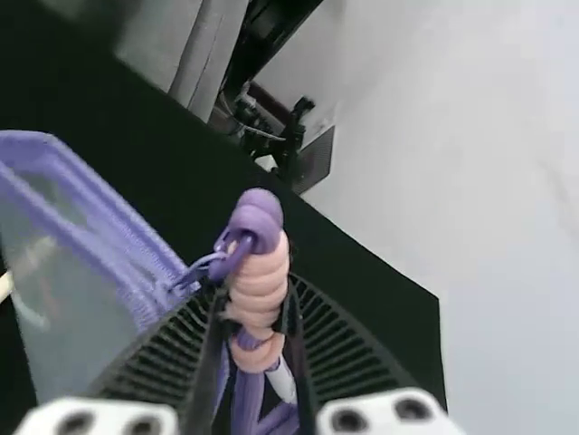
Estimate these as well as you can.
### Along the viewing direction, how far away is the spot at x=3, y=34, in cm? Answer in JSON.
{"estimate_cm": 39.4}

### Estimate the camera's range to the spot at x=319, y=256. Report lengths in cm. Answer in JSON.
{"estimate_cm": 55.2}

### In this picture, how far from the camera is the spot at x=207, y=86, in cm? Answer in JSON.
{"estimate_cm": 78.3}

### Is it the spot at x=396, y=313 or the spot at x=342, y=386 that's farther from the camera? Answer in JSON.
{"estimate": "spot at x=396, y=313"}

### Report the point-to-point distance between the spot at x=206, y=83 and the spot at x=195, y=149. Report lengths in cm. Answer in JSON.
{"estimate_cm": 33.3}

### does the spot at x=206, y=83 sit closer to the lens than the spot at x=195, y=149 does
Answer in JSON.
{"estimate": false}

